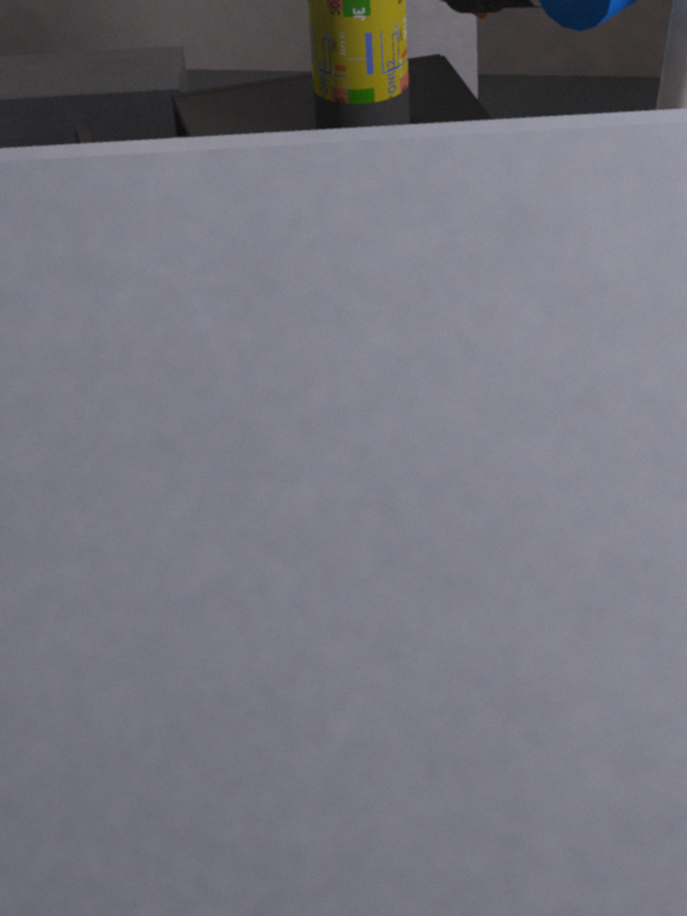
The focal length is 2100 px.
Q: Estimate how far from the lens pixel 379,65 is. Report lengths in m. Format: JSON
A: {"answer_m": 1.88}
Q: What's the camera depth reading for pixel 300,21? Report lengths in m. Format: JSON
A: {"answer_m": 4.94}
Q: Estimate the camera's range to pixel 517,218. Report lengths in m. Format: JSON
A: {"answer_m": 1.38}
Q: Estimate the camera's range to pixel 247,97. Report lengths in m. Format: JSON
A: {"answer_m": 2.02}
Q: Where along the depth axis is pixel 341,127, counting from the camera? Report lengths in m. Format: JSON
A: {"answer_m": 1.91}
